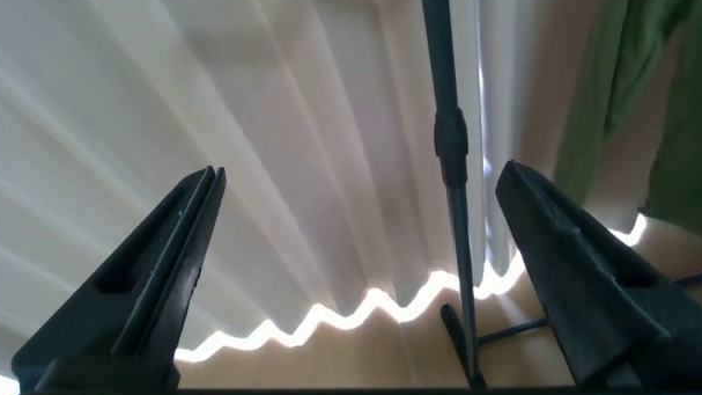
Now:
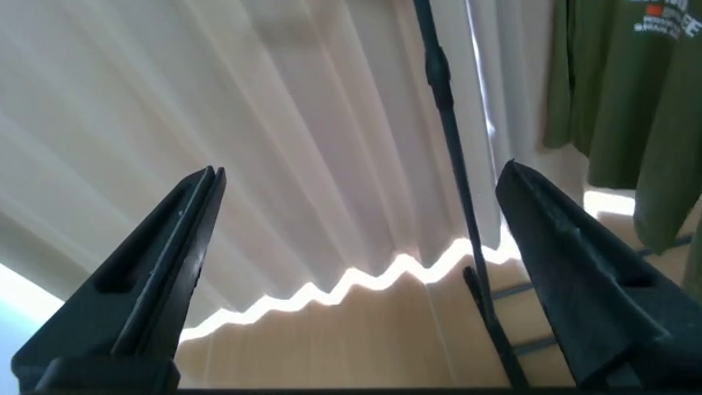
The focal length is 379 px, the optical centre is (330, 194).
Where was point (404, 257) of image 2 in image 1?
[376, 292]
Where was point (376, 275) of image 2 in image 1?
[345, 314]
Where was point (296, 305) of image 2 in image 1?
[254, 343]
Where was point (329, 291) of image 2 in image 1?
[292, 331]
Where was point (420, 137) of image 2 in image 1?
[403, 173]
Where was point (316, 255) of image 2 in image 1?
[276, 294]
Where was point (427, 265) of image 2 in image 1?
[402, 304]
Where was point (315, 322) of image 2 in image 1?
[275, 363]
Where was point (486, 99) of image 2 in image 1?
[486, 135]
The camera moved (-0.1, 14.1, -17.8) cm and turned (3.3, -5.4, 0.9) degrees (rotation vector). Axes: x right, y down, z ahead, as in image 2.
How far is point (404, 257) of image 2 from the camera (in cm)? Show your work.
Same point in image 1: (376, 292)
Lens distortion: small
Without the rotation = (376, 292) rotated by (-3.3, 5.4, -0.9) degrees = (416, 316)
Disparity in y = 316 - 257 = 59 px
Pixels from centre = 316 - 194 = 122 px
Depth = (focal length * move down - pixels from centre * move ahead) / disparity = (379 * 14.1 - 122 * (-17.8)) / 59 = (5343.9 - (-2171.6)) / 59 = 7515.5 / 59 = 127.4 cm
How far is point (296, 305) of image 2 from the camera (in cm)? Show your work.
Same point in image 1: (254, 343)
Lens distortion: small
Without the rotation = (254, 343) rotated by (-3.3, 5.4, -0.9) degrees = (292, 367)
Disparity in y = 367 - 305 = 62 px
Pixels from centre = 367 - 194 = 173 px
Depth = (focal length * move down - pixels from centre * move ahead) / disparity = (379 * 14.1 - 173 * (-17.8)) / 62 = (5343.9 - (-3079.4)) / 62 = 8423.3 / 62 = 135.9 cm
